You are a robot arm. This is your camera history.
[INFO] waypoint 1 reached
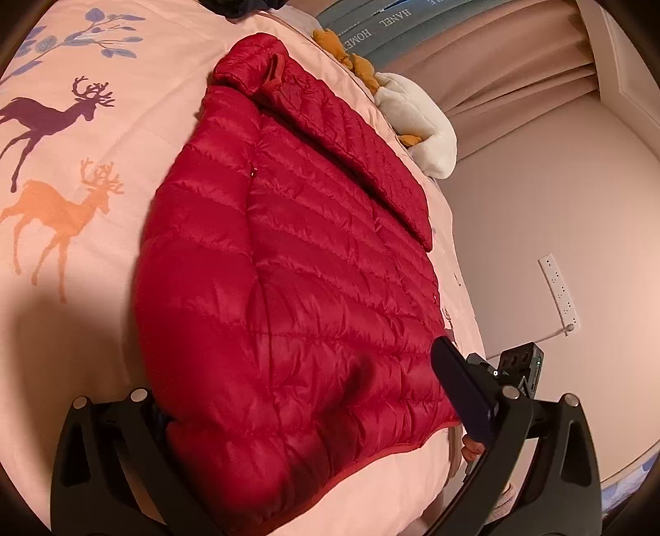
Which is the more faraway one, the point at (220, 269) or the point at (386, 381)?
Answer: The point at (386, 381)
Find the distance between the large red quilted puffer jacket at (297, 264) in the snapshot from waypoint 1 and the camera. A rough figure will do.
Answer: 0.14 m
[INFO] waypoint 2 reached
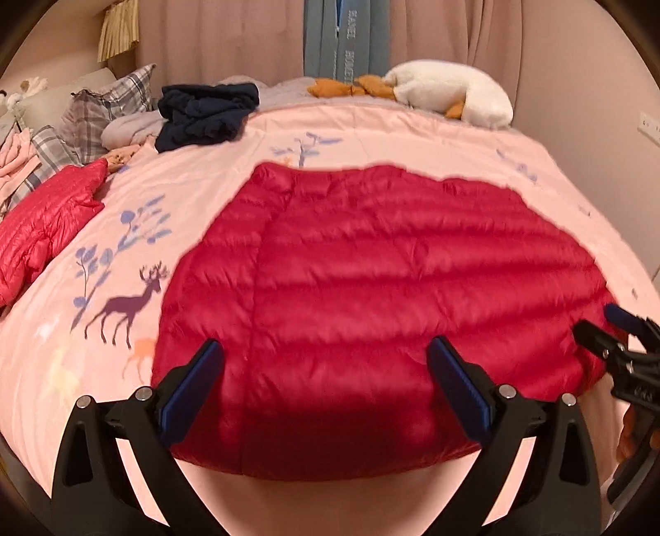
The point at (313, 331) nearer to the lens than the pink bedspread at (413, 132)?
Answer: Yep
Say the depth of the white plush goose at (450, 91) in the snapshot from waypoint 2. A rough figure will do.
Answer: 0.62 m
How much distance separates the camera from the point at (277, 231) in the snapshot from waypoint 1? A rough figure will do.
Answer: 0.15 m
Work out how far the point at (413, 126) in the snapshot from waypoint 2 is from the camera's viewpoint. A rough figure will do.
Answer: 0.59 m
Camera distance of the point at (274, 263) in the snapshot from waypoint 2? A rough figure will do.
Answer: 0.15 m
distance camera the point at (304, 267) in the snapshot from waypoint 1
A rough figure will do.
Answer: 0.15 m
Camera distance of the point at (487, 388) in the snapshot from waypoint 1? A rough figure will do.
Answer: 0.07 m
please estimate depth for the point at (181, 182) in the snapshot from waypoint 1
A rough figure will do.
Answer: 0.11 m
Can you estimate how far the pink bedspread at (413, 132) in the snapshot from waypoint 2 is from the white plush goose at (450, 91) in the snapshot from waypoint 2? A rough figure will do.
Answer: 0.27 m
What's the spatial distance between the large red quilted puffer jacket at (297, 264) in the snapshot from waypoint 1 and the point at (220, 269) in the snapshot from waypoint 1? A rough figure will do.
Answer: 0.05 m
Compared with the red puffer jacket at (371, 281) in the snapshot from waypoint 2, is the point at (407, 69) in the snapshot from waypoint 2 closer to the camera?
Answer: Nope
